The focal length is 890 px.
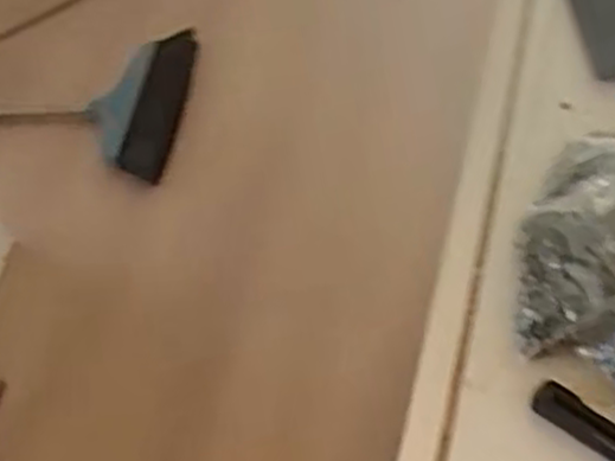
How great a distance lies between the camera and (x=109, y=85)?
2.009m

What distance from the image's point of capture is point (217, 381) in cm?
208.8

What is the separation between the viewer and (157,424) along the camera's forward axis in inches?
79.99

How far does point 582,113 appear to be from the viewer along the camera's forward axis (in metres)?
0.906

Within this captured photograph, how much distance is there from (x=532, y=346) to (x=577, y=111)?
0.304 metres

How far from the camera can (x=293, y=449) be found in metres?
2.151

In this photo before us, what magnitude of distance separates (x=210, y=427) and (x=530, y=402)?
1465 mm

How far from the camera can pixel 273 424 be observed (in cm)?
214.1

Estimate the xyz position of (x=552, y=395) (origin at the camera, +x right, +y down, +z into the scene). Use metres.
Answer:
(0.197, 0.132, 0.693)

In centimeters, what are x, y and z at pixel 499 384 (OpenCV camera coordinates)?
(15.7, 12.6, 71.4)

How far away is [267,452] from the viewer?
2143 millimetres

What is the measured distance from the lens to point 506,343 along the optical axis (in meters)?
0.727

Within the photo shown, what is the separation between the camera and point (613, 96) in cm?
90.9

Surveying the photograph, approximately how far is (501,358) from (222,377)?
1.434 meters

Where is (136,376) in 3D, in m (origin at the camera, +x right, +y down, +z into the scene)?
(-0.372, 0.326, 2.018)

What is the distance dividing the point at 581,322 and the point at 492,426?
109 mm
